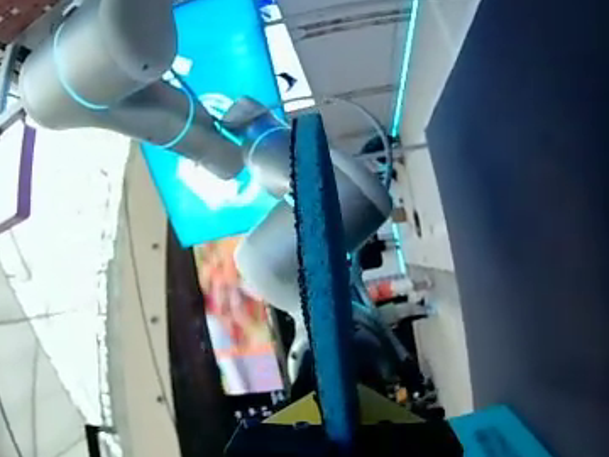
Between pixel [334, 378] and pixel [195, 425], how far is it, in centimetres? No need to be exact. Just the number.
701
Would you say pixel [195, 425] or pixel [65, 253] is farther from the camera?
pixel [195, 425]
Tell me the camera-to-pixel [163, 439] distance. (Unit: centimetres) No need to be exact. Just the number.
517
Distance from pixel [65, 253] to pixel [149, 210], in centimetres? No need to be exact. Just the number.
175
